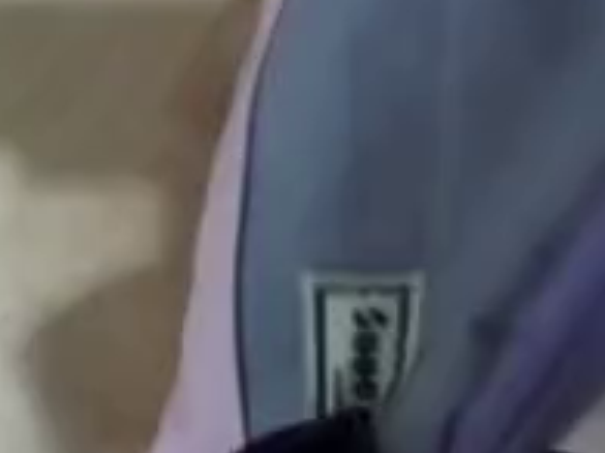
Operator: What's the depth to point x=324, y=342?
Robot: 18.4 centimeters.
Operator: depth from camera for point x=553, y=116
Robot: 17.7 centimeters.
Operator: need distance point x=150, y=153 to point x=470, y=60
Robot: 9.2 centimeters.
Operator: What's the distance from my viewpoint to point x=150, y=153?
Robot: 25.1 centimeters.
Operator: How far is point x=318, y=370 from where the picture was taken?
Robot: 18.3 centimeters.
Operator: Is point x=401, y=429 in excess of 40 centimeters from the lens?
Robot: No.
Operator: Quick one: depth of point x=470, y=60?
Robot: 18.1 centimeters.
